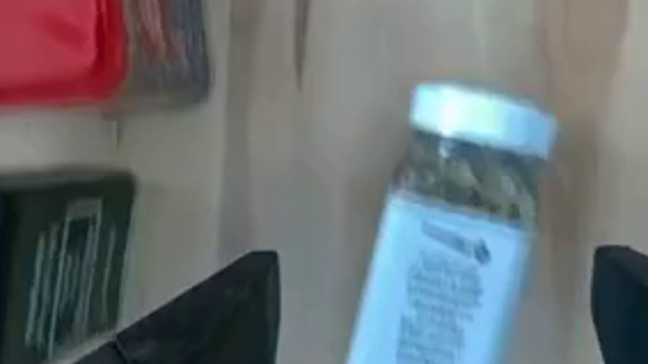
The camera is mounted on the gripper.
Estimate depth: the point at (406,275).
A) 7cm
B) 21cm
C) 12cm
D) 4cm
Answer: B
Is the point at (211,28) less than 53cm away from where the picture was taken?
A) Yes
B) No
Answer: A
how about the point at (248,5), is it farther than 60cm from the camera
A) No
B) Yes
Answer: A
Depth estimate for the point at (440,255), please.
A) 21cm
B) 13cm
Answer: A
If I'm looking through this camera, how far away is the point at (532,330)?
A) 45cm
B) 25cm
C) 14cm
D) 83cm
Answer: B
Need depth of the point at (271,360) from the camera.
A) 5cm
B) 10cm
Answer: B
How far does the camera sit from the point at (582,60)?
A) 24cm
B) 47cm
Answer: A
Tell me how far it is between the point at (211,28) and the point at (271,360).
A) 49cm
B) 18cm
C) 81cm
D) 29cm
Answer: B
